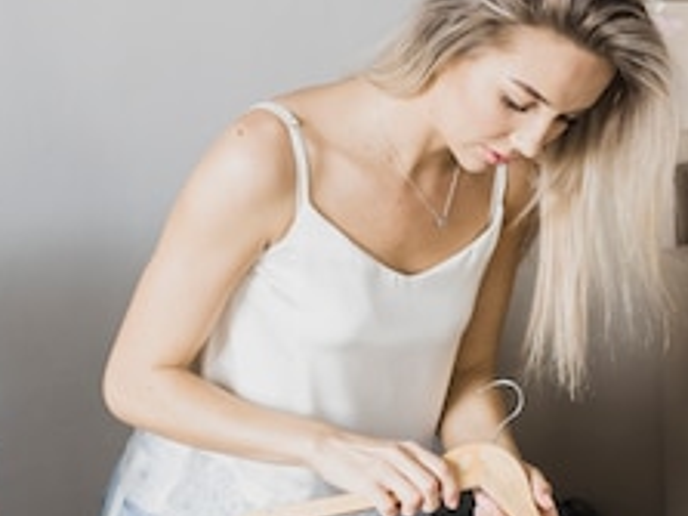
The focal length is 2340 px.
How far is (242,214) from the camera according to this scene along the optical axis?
2016 millimetres

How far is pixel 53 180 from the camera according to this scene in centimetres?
251

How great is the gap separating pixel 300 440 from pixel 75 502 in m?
0.69

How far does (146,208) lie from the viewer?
8.51 feet

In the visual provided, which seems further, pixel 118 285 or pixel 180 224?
pixel 118 285

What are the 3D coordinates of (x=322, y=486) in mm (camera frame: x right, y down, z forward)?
(-20, 208, 2123)

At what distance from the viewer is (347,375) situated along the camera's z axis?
2113mm

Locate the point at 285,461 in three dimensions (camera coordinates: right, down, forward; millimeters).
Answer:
(-50, 175, 2012)

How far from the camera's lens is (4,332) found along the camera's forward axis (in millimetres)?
2509

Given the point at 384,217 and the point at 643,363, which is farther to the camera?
the point at 643,363

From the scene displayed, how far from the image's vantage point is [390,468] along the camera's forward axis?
6.30 ft

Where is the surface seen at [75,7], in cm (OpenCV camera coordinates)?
(-28, -26, 249)

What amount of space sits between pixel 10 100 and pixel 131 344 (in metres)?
0.50

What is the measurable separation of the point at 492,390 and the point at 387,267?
25 centimetres

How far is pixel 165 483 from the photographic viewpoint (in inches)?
84.7

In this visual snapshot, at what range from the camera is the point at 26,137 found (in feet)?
8.13

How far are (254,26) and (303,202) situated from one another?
654mm

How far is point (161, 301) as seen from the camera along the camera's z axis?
2.03 meters

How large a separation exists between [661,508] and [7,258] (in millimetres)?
815

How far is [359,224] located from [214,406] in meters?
0.21
